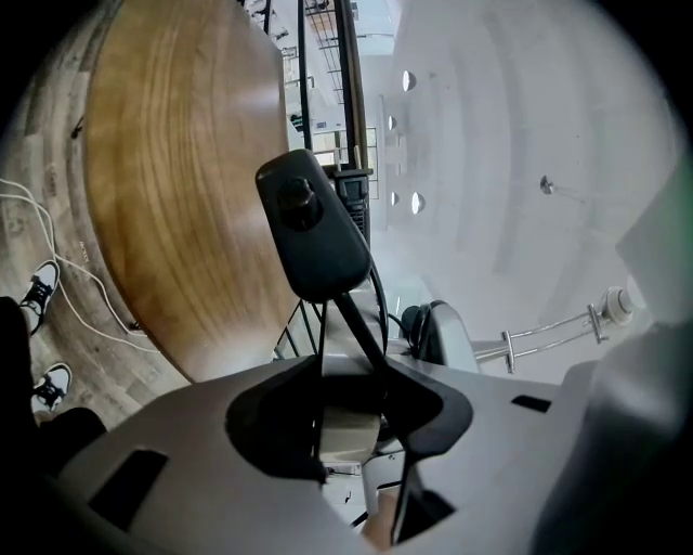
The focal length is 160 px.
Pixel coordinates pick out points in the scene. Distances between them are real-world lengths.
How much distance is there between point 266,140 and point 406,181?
623.7 cm

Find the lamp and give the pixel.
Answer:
(347, 416)

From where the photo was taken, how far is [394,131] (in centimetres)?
460.4

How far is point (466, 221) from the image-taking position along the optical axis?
10.710 feet

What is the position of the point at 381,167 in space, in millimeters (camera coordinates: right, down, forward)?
(1394, -4441, 5744)

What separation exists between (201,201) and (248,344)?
302 mm

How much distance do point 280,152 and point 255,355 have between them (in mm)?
612

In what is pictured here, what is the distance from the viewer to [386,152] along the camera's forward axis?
5.266 meters

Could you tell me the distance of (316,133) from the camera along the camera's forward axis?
557.7cm

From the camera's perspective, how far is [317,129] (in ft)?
17.599

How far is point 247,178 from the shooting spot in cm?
31.2

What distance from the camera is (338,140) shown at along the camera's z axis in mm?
5678

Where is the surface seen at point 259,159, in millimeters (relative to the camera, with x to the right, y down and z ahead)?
(-230, -312, 345)

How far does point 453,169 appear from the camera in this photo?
10.714 ft
